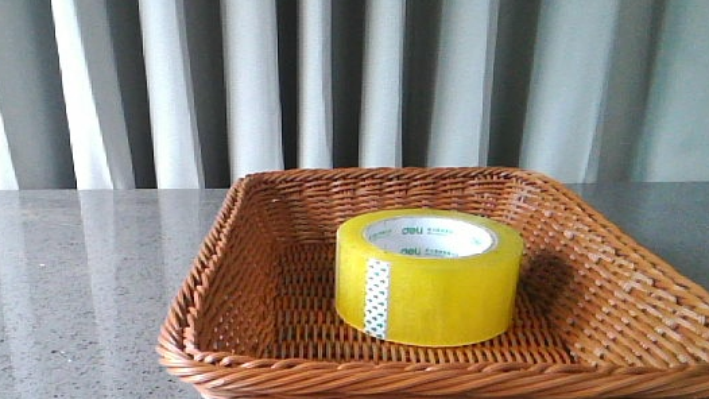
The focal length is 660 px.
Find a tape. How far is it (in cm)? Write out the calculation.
Pixel: (430, 275)
Opposite edges: (335, 273), (516, 283)
Size in pixels = sqrt((516 - 335)^2 + (283 - 273)^2) = 181 px
True size: about 10.7 cm
Distance from the camera = focal length * true size / size in pixels = 660 * 10.7 / 181 = 39.0 cm
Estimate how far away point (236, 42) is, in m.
0.717
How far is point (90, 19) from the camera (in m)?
0.702
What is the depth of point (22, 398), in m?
0.362
